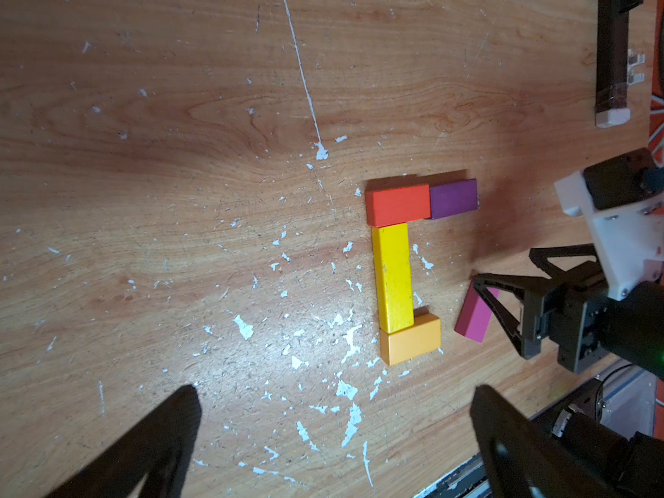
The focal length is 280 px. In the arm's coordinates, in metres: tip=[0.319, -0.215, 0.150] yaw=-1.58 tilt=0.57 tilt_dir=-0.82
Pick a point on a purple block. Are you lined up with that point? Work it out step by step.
Purple block: at (452, 198)
Going straight down, the gripper lands at: (261, 297)
Error right in the image ≈ 0.175 m
Error up in the image ≈ 0.073 m
Image right, in the arm's axes = (cos(yaw), sin(yaw)) = (cos(-1.58), sin(-1.58)) = (-0.009, -1.000)
Image up, in the arm's axes = (-sin(yaw), cos(yaw)) = (1.000, -0.009)
Move = error right · image right + error up · image up = 0.175 · (-0.009, -1.000) + 0.073 · (1.000, -0.009) = (0.071, -0.176) m
New position = tip + move = (0.319, -0.215) + (0.071, -0.176) = (0.390, -0.391) m
Length of the move = √(0.071² + (-0.176)²) = 0.190 m
Lined up (within 0.02 m)? 0.190 ≥ 0.02, so no
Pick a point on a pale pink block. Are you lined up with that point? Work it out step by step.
Pale pink block: at (474, 315)
Going straight down, the gripper lands at: (261, 297)
Error right in the image ≈ 0.213 m
Error up in the image ≈ -0.039 m
Image right, in the arm's axes = (cos(yaw), sin(yaw)) = (cos(-1.58), sin(-1.58)) = (-0.009, -1.000)
Image up, in the arm's axes = (-sin(yaw), cos(yaw)) = (1.000, -0.009)
Move = error right · image right + error up · image up = 0.213 · (-0.009, -1.000) + (-0.039) · (1.000, -0.009) = (-0.041, -0.213) m
New position = tip + move = (0.319, -0.215) + (-0.041, -0.213) = (0.278, -0.428) m
Length of the move = √((-0.041)² + (-0.213)²) = 0.217 m
Lined up (within 0.02 m)? 0.217 ≥ 0.02, so no
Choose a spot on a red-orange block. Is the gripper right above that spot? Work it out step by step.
Red-orange block: at (394, 206)
Going straight down, the gripper lands at: (261, 297)
Error right in the image ≈ 0.109 m
Error up in the image ≈ 0.065 m
Image right, in the arm's axes = (cos(yaw), sin(yaw)) = (cos(-1.58), sin(-1.58)) = (-0.009, -1.000)
Image up, in the arm's axes = (-sin(yaw), cos(yaw)) = (1.000, -0.009)
Move = error right · image right + error up · image up = 0.109 · (-0.009, -1.000) + 0.065 · (1.000, -0.009) = (0.064, -0.110) m
New position = tip + move = (0.319, -0.215) + (0.064, -0.110) = (0.383, -0.325) m
Length of the move = √(0.064² + (-0.110)²) = 0.127 m
Lined up (within 0.02 m)? 0.127 ≥ 0.02, so no
